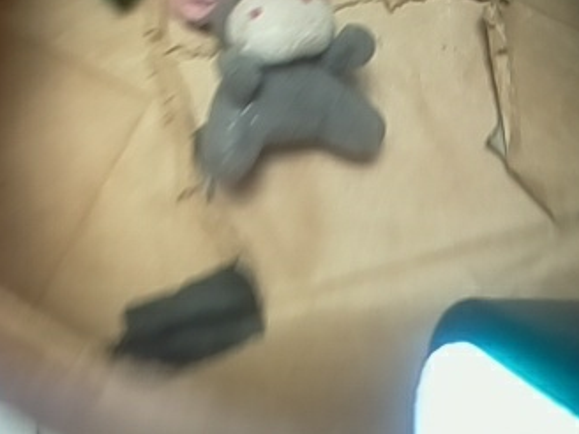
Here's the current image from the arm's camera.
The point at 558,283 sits 20 cm from the camera.
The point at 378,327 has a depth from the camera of 20 cm.
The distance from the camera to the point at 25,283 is 20 cm.
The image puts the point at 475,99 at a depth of 20 cm.
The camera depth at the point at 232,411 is 20 cm.
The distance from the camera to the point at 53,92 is 20 cm.
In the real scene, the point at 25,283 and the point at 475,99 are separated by 17 cm, point to point.
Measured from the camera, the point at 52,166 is 20 cm away.
